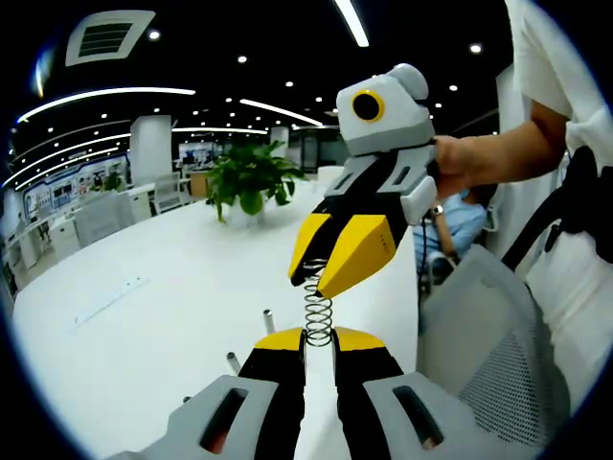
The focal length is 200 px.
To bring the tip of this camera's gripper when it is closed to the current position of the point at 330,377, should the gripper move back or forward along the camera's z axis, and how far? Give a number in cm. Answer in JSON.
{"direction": "forward", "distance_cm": 10.1}

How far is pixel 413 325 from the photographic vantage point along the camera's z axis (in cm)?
29.4

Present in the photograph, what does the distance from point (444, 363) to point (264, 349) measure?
277 mm

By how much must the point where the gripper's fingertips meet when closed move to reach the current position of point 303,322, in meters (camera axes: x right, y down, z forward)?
(-0.021, 0.087, 0.196)

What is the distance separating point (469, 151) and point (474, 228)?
903mm

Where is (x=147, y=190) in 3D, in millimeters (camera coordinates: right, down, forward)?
(-2228, -584, 2007)

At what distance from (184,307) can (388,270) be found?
0.454 metres

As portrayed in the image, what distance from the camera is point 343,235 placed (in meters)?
0.105

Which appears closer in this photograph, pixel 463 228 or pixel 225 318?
pixel 225 318

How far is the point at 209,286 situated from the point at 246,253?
16.1 cm

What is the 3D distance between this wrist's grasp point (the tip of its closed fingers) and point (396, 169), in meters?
0.121

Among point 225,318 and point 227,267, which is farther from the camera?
point 227,267

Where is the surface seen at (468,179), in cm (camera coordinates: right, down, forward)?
(17.0, -5.9, 16.9)

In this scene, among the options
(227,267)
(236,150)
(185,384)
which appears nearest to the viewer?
(185,384)

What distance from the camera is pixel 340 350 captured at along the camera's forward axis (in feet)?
0.265

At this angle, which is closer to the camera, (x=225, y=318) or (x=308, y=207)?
(x=225, y=318)

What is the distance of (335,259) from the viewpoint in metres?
0.099

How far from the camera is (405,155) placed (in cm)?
13.8

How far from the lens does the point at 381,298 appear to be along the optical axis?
1.205ft

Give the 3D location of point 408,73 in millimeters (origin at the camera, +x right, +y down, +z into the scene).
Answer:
(78, -132, 115)

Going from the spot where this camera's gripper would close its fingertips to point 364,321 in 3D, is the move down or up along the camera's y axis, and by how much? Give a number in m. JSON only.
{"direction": "down", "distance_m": 0.089}

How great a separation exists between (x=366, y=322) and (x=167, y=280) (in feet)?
1.458

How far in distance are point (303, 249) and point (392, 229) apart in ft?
0.172

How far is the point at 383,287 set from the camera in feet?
1.301

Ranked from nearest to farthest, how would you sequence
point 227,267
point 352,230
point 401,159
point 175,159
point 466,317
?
point 352,230, point 401,159, point 466,317, point 227,267, point 175,159

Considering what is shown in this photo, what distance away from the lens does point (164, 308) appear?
30.0 cm

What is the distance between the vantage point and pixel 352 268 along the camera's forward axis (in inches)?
3.80
